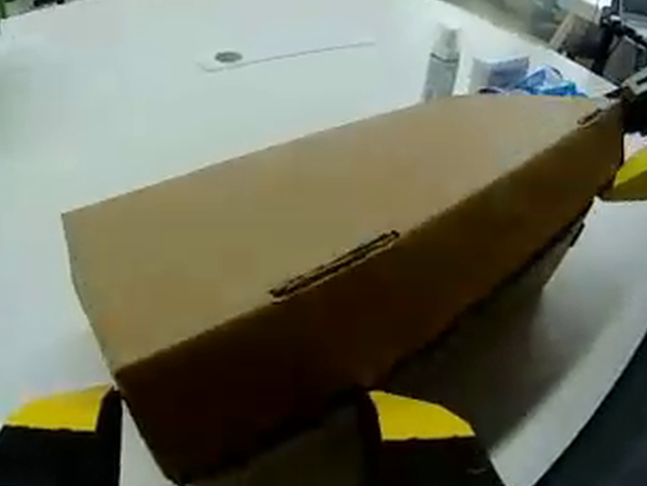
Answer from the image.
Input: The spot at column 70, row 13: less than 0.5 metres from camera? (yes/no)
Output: no
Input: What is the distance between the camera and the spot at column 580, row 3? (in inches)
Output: Close to 68 inches.
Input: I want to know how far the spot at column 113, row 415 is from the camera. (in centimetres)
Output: It's roughly 9 centimetres from the lens.
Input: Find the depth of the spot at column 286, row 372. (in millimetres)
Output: Maybe 105 millimetres.
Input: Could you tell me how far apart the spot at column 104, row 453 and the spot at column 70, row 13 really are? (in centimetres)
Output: It comes to 98 centimetres.
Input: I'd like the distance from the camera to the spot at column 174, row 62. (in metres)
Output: That's 0.57 metres.
